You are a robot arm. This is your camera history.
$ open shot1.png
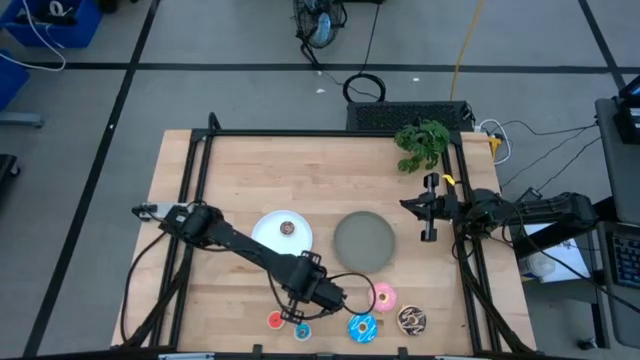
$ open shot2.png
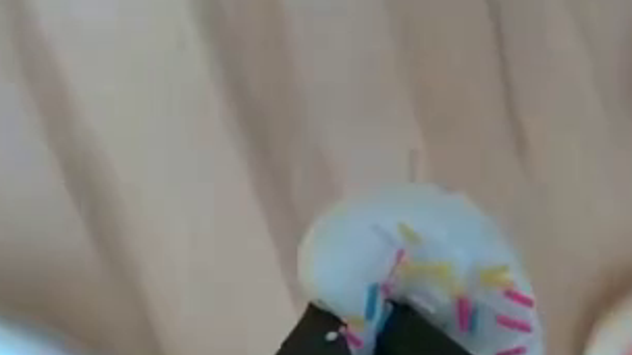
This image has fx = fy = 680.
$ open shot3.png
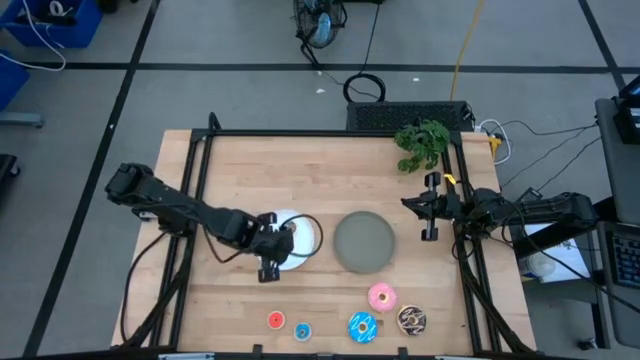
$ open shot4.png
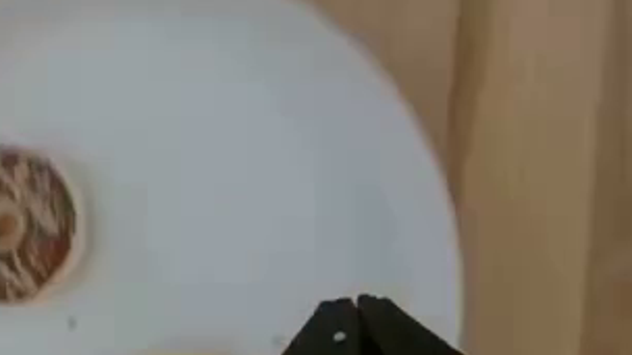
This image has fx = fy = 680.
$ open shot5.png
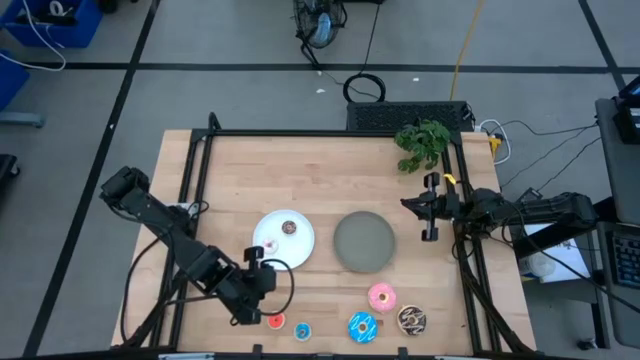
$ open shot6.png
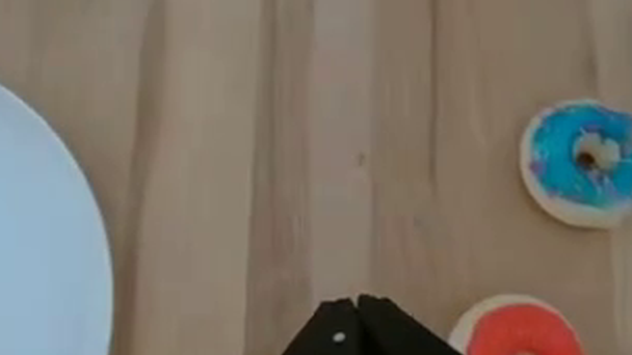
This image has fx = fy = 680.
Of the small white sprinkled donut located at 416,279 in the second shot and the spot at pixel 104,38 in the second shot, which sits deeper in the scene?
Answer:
spot at pixel 104,38 in the second shot
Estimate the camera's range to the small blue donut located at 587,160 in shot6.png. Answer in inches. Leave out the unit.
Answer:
10.3
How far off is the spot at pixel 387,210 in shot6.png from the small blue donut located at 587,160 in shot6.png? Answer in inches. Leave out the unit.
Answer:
3.1
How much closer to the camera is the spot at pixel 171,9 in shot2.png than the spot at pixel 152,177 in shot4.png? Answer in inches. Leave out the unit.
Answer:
1.7
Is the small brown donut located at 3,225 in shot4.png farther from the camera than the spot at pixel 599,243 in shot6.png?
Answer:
no
